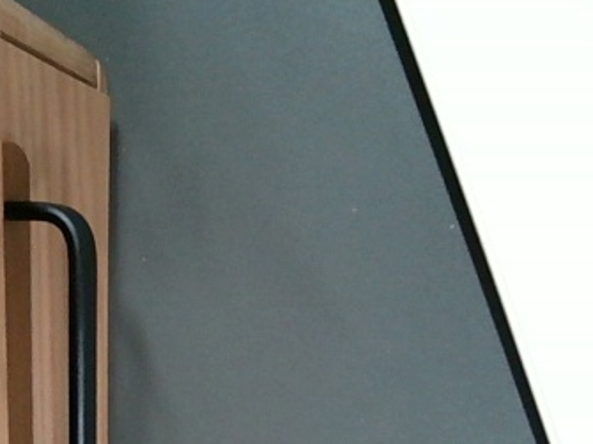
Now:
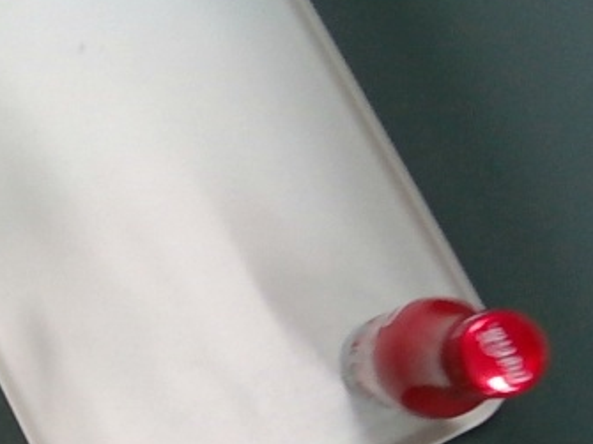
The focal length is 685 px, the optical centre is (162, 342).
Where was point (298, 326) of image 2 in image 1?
out of view
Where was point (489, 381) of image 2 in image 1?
out of view
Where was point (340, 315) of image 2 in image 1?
out of view
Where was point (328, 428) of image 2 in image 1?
out of view
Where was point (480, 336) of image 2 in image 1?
out of view
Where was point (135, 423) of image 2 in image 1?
out of view
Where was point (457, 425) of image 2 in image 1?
out of view
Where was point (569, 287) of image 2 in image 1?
out of view
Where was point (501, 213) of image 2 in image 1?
out of view
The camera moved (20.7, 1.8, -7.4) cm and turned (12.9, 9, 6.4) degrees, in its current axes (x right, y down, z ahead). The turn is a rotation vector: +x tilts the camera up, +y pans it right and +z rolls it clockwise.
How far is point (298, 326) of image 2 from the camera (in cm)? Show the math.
Same point in image 1: out of view, so can't triangulate
Depth ≈ 40.8 cm
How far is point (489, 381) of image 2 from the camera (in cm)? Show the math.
Same point in image 1: out of view, so can't triangulate
Depth ≈ 22.1 cm
